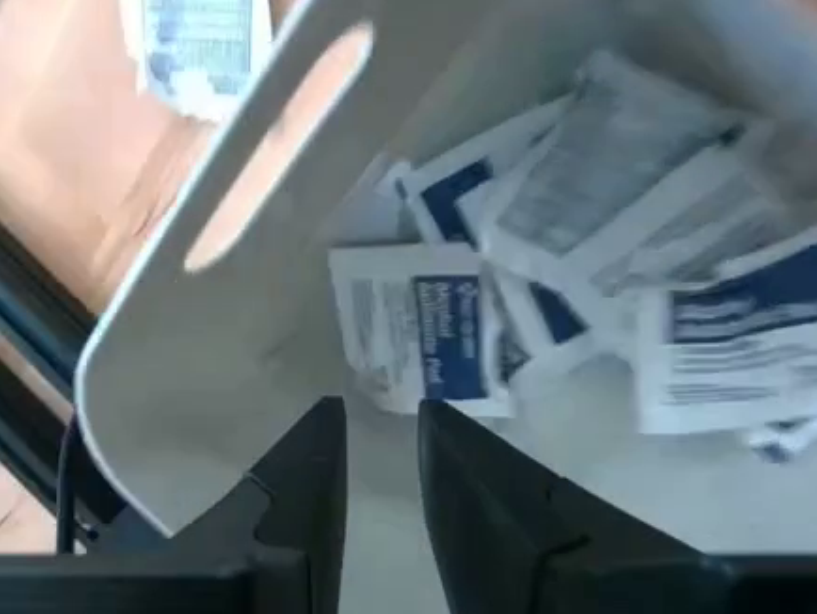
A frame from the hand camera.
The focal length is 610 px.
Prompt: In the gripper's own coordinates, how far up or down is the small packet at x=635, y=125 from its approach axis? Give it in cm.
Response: For the arm to point straight at the small packet at x=635, y=125, its up/down shift in gripper coordinates is 5 cm up.

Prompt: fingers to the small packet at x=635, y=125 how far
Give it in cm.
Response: Estimated at 9 cm.

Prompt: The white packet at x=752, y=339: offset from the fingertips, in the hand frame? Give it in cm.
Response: I'd say 9 cm to the right, 0 cm up and 4 cm forward.

